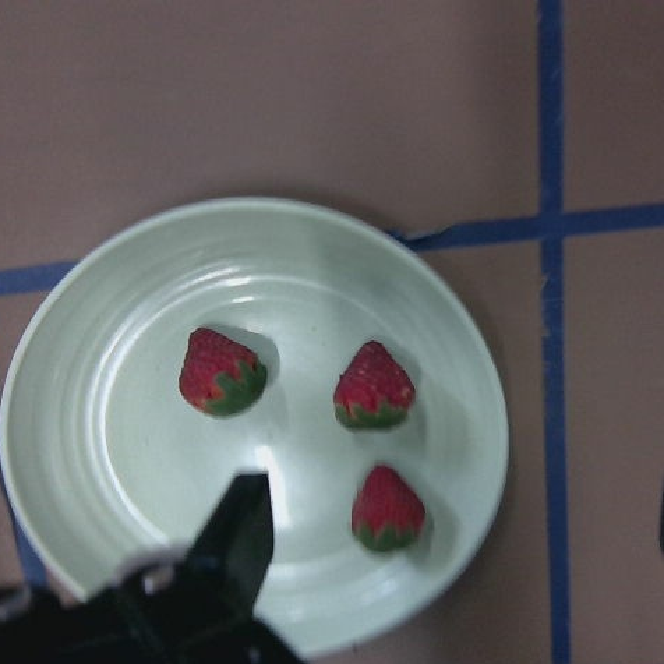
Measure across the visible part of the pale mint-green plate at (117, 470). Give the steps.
Real span ≈ 19.6 cm
Edges: (15, 353), (502, 482)
Span in the image = √((502 - 15)² + (482 - 353)²) = 504 px
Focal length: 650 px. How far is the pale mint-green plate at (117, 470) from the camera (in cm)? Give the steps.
Distance = focal length × real span / span in the image = 650 × 19.6 / 504 = 25.3 cm
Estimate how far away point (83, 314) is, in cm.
25.1
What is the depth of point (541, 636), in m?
0.315
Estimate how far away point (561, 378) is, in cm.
28.6
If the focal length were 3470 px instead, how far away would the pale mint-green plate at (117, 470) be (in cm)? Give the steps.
Distance = focal length × real span / span in the image = 3470 × 19.6 / 504 = 134.9 cm
